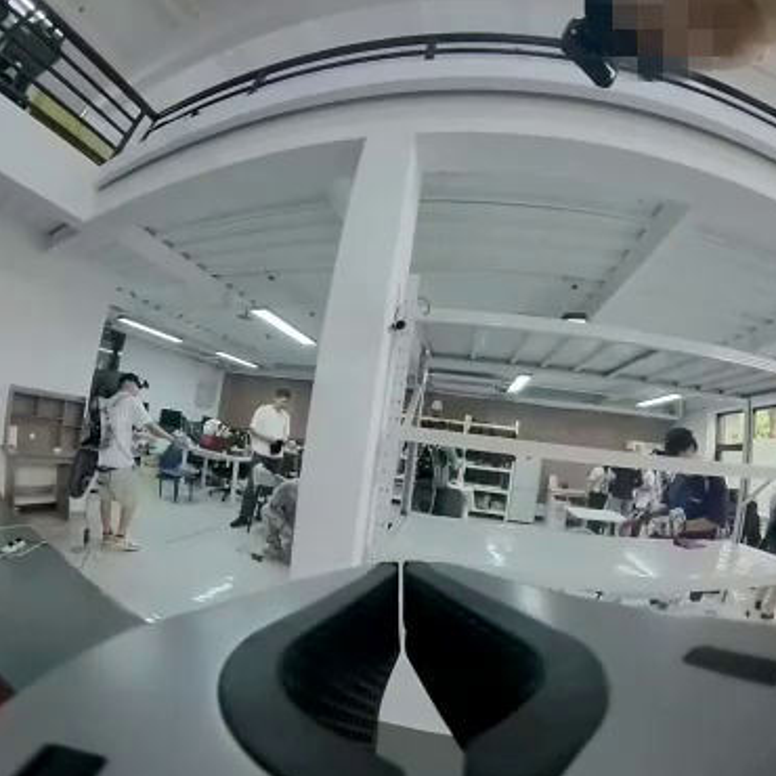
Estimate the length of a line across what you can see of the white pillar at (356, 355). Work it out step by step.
Real span ≈ 23.3 cm
Endpoints: (320, 350), (388, 360)
Span in the image = √((388 − 320)² + (360 − 350)²) = 69 px
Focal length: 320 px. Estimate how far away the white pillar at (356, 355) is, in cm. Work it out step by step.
Depth = focal length × real span ÷ span in the image = 320 × 23.3 ÷ 69 = 108.1 cm
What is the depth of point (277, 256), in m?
2.678
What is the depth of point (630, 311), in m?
2.628
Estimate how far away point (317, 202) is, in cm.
191.8
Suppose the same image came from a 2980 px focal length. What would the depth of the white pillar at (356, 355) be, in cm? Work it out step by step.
Depth = focal length × real span ÷ span in the image = 2980 × 23.3 ÷ 69 = 1006.3 cm
